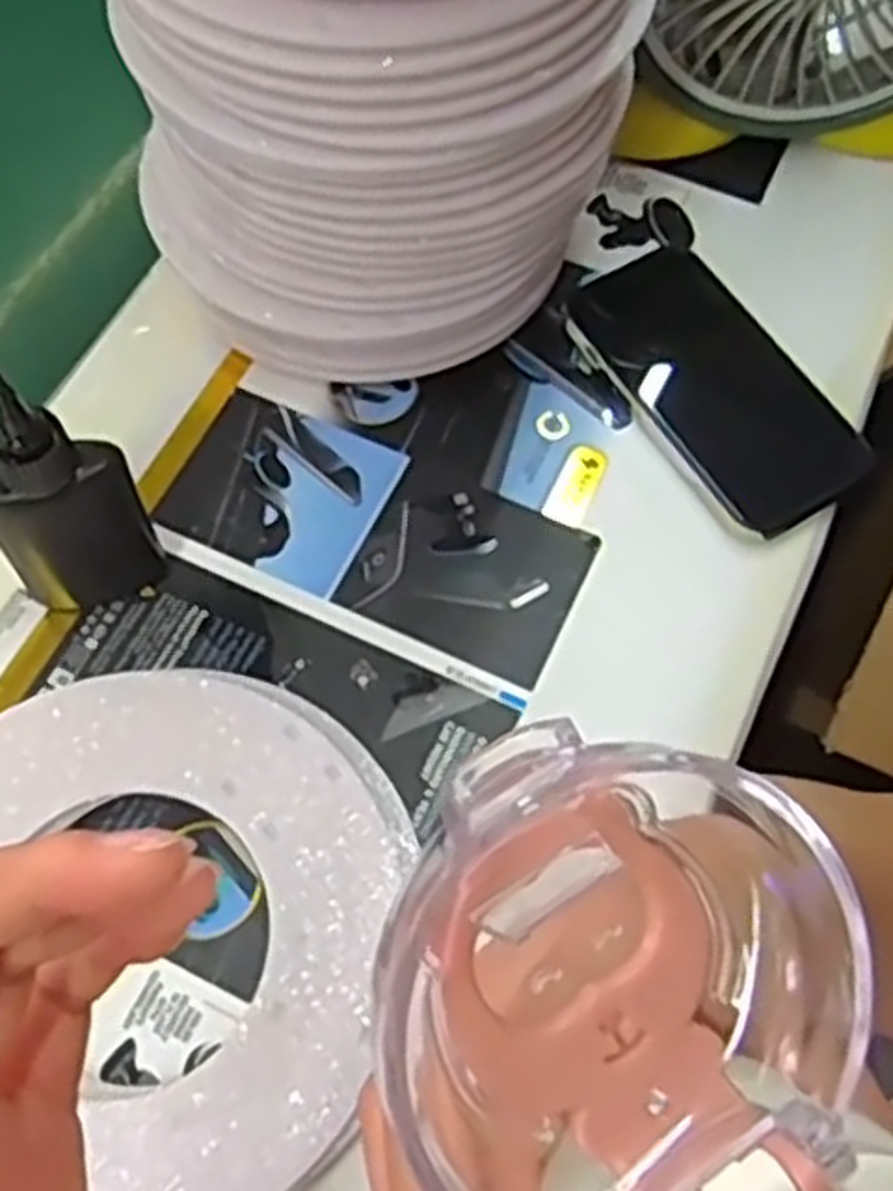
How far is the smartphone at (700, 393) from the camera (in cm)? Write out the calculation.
Opposite edges: (610, 271), (824, 510)
Real span across the line of sight ≈ 14.9 cm
Span in the image = sqrt((824 - 610)^2 + (510 - 271)^2) = 321 px
Focal length ≈ 1170 px
Depth = focal length * real span / span in the image = 1170 * 14.9 / 321 = 54.3 cm
